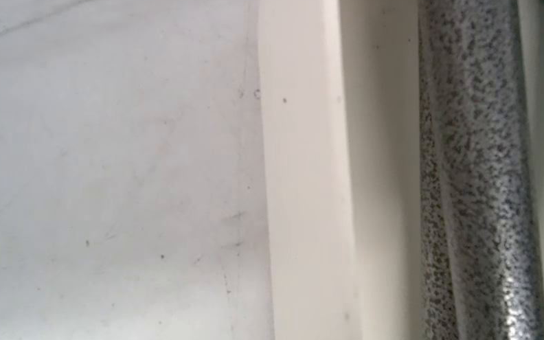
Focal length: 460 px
Please estimate how far pixel <523, 143> lies from pixel <210, 142>.
A: 139 millimeters
B: 229 millimeters
C: 84 millimeters
C
Please estimate how far pixel <110, 177> lies from pixel <242, 35>.
A: 53 millimeters
B: 26 millimeters
A
Please estimate how far pixel <159, 93> lies from pixel <14, 249>.
A: 51 millimeters
B: 34 millimeters
C: 23 millimeters
D: 15 millimeters
A
What's the depth to pixel <159, 93>?
A: 77 millimeters
B: 134 millimeters
B
Distance from camera: which is greater, pixel <242, 35> or pixel <523, 143>?
A: pixel <242, 35>
B: pixel <523, 143>
A
depth from camera for pixel <58, 197>
A: 61 millimeters
B: 279 millimeters
C: 130 millimeters
D: 597 millimeters
C
What's the camera's distance to pixel <14, 249>?
A: 209 millimeters
B: 340 millimeters
C: 129 millimeters
C
